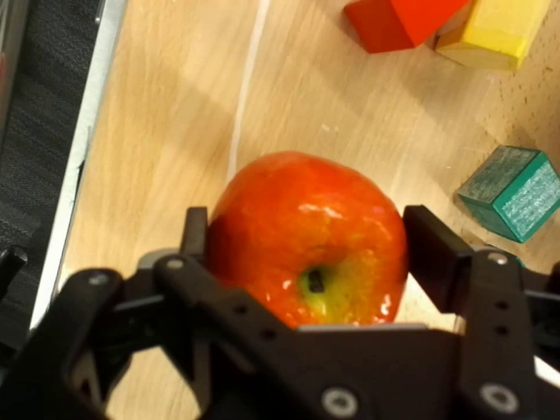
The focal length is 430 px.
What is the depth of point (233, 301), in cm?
9.3
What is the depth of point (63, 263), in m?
0.197
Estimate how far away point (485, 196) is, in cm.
23.6
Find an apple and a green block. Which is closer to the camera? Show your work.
Apple: at (306, 234), depth ≈ 13.4 cm
Green block: at (513, 193), depth ≈ 23.0 cm
Comparison: 13.4 < 23.0
Closer to the camera: apple
